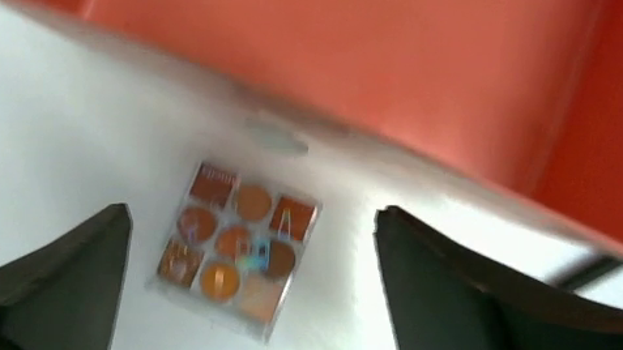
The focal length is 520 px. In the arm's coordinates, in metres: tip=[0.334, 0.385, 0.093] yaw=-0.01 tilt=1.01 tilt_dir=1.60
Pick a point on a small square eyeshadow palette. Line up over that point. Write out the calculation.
Small square eyeshadow palette: at (237, 246)
Where the gripper would land: (268, 218)
Error right in the image ≈ -0.015 m
Error up in the image ≈ -0.013 m
Image right, in the arm's axes = (cos(yaw), sin(yaw)) = (cos(-0.01), sin(-0.01)) = (1.000, -0.010)
Image up, in the arm's axes = (-sin(yaw), cos(yaw)) = (0.010, 1.000)
Move = error right × image right + error up × image up = -0.015 × (1.000, -0.010) + (-0.013) × (0.010, 1.000) = (-0.015, -0.013) m
Target = tip + move = (0.334, 0.385) + (-0.015, -0.013) = (0.319, 0.372) m
Distance to move = √((-0.015)² + (-0.013)²) = 0.01985 m
Lined up already (within 0.02 m)? 0.01985 < 0.02, so yes
